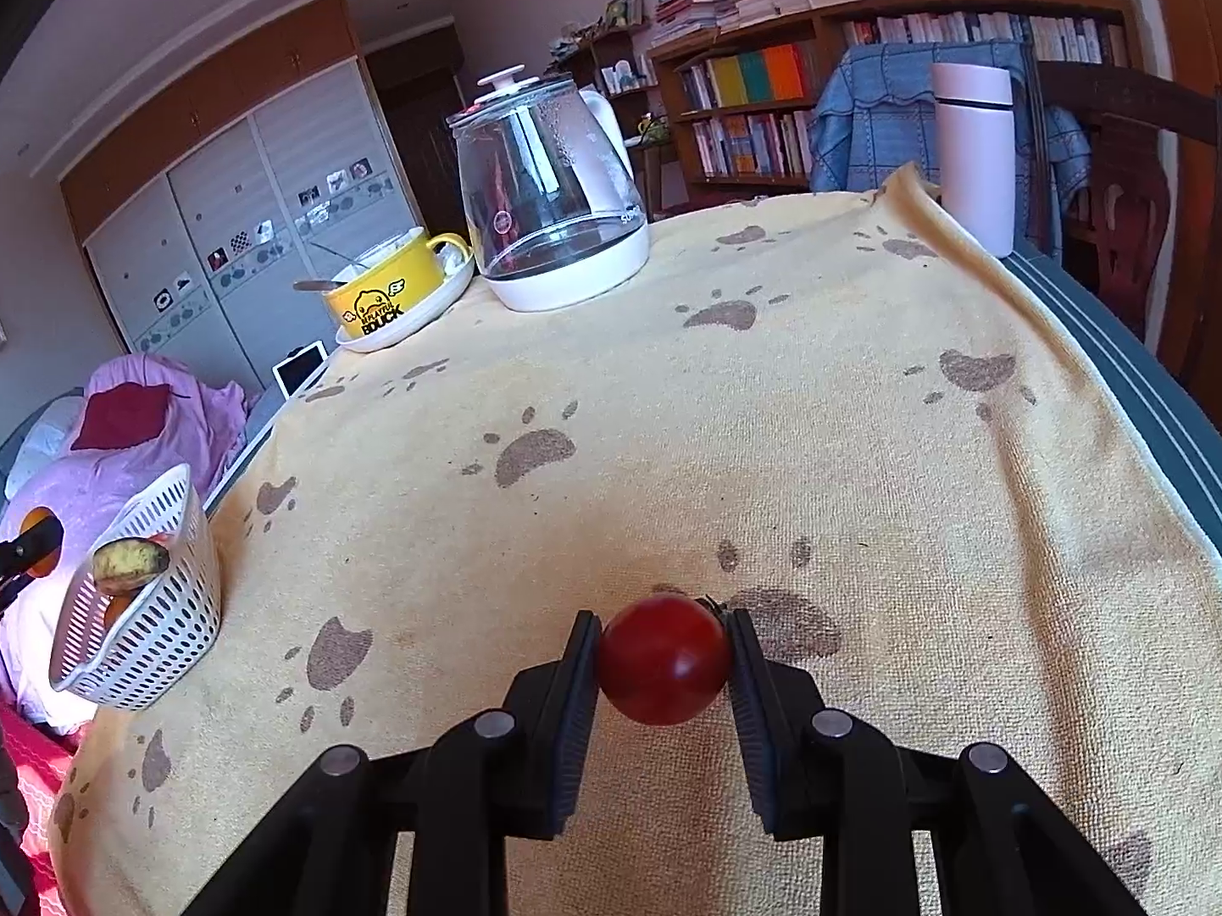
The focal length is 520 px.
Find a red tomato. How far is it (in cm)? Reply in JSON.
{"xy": [664, 657], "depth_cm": 10.1}
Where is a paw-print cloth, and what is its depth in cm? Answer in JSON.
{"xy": [824, 420], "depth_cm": 22.6}
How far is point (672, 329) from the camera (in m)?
0.31
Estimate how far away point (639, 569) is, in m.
0.19
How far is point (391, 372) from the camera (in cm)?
40.5
